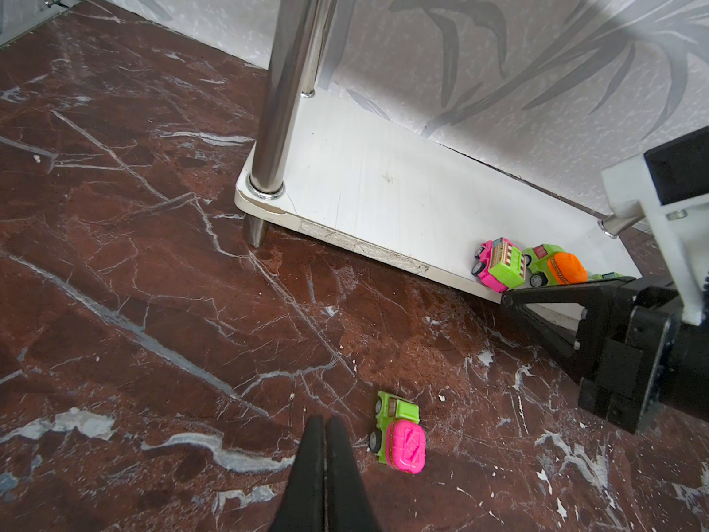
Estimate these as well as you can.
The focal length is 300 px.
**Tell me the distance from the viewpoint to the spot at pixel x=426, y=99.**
About 529 millimeters.

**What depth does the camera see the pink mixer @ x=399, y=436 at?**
About 209 millimeters.

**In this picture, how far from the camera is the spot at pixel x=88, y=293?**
About 199 millimeters.

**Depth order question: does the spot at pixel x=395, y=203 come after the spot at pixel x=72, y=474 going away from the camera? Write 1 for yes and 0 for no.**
1

